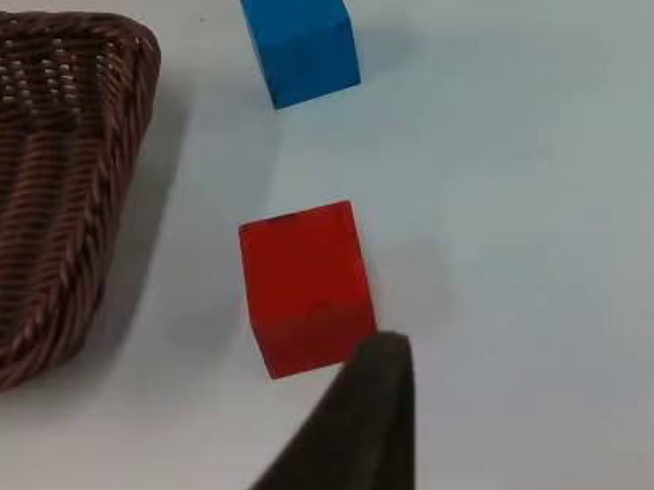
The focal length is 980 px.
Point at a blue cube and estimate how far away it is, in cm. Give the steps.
Pixel: (302, 34)
Edges: (255, 47), (348, 19)
Size in the image = sqrt((348 - 255)^2 + (47 - 19)^2) = 97 px
Real size ≈ 4.7 cm
Depth = focal length * real size / size in the image = 980 * 4.7 / 97 = 47.5 cm
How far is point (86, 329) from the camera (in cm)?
40.4
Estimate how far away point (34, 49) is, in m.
0.479
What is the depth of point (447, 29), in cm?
55.1
